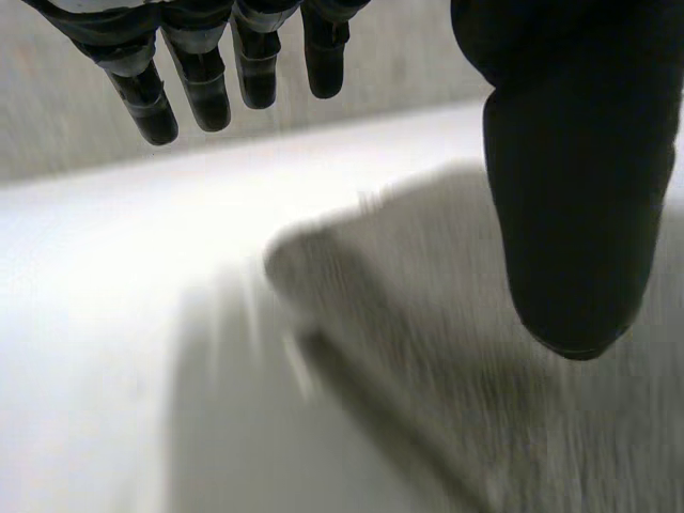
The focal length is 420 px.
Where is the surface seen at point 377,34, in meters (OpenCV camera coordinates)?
(0.054, -0.351, 0.650)

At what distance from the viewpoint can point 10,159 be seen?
0.586 meters

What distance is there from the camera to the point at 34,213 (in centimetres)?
50.3

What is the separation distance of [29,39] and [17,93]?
0.072 metres

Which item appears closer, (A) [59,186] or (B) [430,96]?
(A) [59,186]

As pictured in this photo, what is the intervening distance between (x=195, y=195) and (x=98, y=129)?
22.6cm

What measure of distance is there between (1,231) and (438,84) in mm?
657

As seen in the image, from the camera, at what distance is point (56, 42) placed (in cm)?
54.1

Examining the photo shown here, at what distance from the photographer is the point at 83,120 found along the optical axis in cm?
59.0

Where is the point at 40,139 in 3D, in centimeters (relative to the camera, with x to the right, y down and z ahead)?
(-42.7, -17.0, 58.5)

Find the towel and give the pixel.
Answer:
(502, 354)

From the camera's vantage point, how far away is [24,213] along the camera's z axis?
50.6cm

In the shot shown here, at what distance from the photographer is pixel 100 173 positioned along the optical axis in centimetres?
59.9

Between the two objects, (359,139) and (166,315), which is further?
(359,139)

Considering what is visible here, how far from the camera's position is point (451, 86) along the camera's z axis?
0.722 meters

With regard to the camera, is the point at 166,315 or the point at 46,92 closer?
the point at 166,315

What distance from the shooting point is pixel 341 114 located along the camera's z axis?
69.0cm

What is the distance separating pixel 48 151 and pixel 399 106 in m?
0.540
